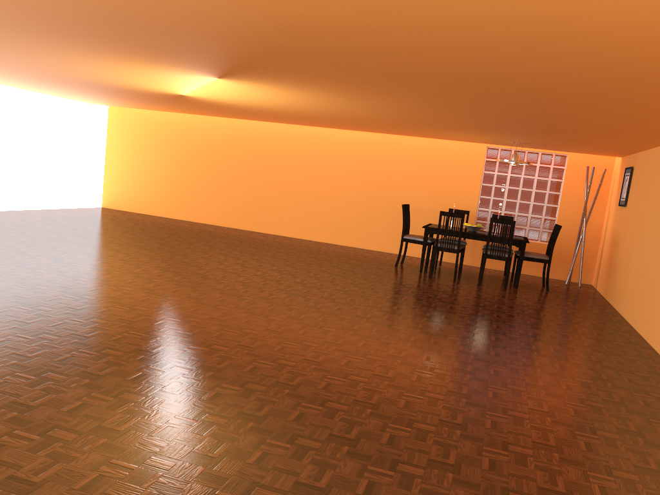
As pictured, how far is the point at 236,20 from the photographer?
8.43 feet

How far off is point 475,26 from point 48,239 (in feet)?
18.0

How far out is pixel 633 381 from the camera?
145 inches

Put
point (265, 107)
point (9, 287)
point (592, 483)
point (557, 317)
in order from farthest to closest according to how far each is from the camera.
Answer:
point (265, 107) > point (557, 317) > point (9, 287) > point (592, 483)

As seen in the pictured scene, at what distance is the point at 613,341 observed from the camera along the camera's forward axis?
4720 millimetres

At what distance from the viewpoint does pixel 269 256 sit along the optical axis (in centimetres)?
693

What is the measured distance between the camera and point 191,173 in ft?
31.0

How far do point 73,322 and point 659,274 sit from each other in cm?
454

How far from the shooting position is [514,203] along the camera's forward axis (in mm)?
8037

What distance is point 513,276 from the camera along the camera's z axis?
721cm

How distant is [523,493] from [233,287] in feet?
10.8

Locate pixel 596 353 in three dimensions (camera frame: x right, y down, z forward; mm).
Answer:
(1989, 791, 4266)

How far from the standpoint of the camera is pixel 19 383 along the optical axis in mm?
2553

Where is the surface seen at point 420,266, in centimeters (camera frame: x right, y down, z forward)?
(112, 24, 708)

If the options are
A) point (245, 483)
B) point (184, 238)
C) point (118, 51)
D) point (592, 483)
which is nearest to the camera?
point (245, 483)

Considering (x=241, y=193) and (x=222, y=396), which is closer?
(x=222, y=396)

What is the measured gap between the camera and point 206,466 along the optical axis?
6.74ft

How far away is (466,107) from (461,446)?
280 cm

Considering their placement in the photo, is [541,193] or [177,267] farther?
[541,193]

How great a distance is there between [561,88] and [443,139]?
4.63m

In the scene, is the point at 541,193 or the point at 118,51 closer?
the point at 118,51

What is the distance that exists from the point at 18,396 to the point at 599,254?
7.23m

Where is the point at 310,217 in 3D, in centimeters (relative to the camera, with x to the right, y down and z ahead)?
(-30, -47, 891)
